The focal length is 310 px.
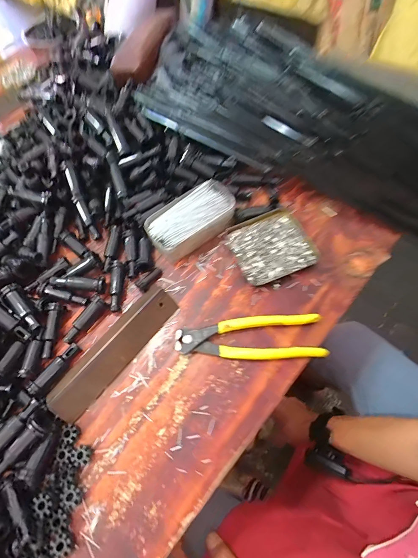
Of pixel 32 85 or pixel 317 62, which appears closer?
pixel 317 62

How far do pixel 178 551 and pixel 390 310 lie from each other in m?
0.955

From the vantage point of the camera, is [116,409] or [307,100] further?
[307,100]

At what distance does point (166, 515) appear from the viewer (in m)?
0.294

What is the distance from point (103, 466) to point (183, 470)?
0.084 meters

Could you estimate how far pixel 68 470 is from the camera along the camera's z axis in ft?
1.010

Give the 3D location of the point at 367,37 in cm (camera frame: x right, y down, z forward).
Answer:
(55.5, -84.3, 107.2)

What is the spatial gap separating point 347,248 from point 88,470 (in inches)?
15.64

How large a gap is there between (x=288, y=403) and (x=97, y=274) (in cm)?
43.1

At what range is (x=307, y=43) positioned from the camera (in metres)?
0.449

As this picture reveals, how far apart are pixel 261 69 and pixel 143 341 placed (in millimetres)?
420

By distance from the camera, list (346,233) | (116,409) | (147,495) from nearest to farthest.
1. (147,495)
2. (116,409)
3. (346,233)

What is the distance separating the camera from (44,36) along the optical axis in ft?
2.176

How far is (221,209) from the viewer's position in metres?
0.411

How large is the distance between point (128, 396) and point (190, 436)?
83 millimetres

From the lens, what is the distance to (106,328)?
383mm

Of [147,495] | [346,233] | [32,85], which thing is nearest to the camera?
[147,495]

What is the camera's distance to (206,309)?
383mm

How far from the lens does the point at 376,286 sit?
3.317 feet

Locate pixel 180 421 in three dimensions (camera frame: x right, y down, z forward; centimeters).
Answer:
(-3.0, 15.3, 33.0)

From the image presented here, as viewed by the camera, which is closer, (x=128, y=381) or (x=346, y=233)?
(x=128, y=381)

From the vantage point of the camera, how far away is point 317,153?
421 millimetres

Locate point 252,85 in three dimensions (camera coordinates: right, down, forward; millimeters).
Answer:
(63, -282, 447)
